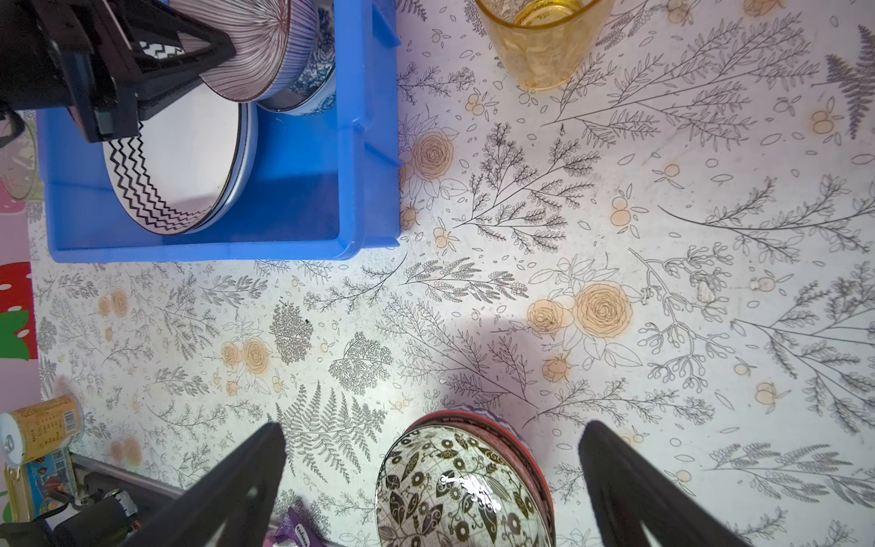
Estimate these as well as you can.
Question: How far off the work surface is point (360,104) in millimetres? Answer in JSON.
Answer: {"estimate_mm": 98}

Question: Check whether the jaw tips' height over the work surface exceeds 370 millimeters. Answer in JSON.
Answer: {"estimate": false}

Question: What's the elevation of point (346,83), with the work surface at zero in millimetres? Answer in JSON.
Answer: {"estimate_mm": 99}

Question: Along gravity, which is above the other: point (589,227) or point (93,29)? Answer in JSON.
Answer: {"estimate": "point (93,29)"}

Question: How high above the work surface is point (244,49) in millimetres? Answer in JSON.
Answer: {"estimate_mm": 87}

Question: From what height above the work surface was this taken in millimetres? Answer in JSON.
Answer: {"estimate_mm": 260}

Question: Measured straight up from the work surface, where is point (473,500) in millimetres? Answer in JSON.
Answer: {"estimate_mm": 44}

